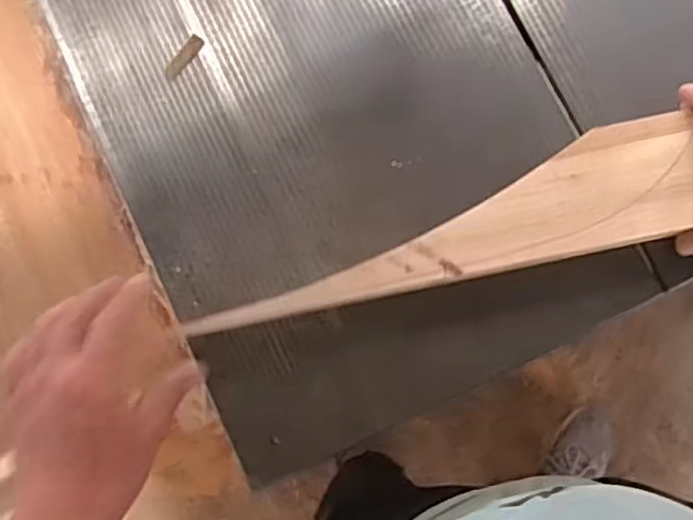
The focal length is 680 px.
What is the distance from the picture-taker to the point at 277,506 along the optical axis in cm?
133.4

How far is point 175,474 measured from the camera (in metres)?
1.386

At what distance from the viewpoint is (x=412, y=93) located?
20.24 inches

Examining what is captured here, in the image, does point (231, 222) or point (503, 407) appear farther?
point (503, 407)

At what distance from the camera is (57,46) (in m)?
0.563

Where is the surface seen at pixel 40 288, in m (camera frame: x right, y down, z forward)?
(-0.234, 0.022, 0.539)

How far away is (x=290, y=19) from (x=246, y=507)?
3.485 ft

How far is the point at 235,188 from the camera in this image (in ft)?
1.730

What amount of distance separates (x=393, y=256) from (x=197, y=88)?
8.42 inches

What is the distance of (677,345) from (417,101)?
1.039 meters

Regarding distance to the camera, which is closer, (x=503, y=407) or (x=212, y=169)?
(x=212, y=169)

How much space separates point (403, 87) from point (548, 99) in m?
0.109

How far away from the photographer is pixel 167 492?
138.3cm

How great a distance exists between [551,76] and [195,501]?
3.812 ft

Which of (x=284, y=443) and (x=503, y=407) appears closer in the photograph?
(x=284, y=443)

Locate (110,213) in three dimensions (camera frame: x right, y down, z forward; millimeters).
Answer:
(-181, -35, 540)

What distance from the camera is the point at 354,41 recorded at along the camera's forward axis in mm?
526

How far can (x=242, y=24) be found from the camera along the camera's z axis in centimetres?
54.4

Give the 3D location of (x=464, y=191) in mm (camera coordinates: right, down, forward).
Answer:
(89, -51, 507)

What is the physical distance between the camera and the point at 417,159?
510mm

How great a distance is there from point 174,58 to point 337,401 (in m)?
0.296
